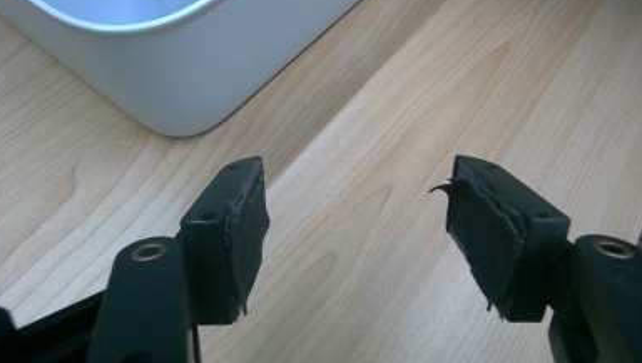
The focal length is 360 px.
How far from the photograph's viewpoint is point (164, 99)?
166mm

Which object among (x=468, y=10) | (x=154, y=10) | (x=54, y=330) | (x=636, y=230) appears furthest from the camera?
(x=468, y=10)

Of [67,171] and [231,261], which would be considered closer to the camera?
[231,261]

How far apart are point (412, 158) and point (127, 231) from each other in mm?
152

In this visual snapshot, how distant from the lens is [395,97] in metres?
0.222

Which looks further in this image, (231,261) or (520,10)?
(520,10)

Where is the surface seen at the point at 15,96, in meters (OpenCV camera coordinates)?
(-0.168, -0.047, 0.206)

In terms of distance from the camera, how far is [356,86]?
0.224 m

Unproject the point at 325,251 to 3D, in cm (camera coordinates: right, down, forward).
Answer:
(0.2, 3.5, 17.8)

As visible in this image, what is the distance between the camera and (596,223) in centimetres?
19.3

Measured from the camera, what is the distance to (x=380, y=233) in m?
0.184

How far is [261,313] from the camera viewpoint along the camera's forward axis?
0.538ft

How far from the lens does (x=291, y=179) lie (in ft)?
0.636

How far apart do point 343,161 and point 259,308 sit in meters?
0.087

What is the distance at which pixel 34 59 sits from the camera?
0.713 feet

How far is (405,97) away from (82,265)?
19.3 centimetres

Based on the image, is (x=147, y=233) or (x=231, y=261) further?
(x=147, y=233)

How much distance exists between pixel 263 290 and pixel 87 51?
0.404 ft

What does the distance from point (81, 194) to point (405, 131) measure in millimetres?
175

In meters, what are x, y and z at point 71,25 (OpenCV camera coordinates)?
(-0.087, -0.054, 0.129)

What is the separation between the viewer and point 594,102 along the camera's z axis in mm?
231

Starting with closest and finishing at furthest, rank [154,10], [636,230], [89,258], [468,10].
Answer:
[89,258], [636,230], [154,10], [468,10]

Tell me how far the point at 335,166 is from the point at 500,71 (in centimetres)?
13.5
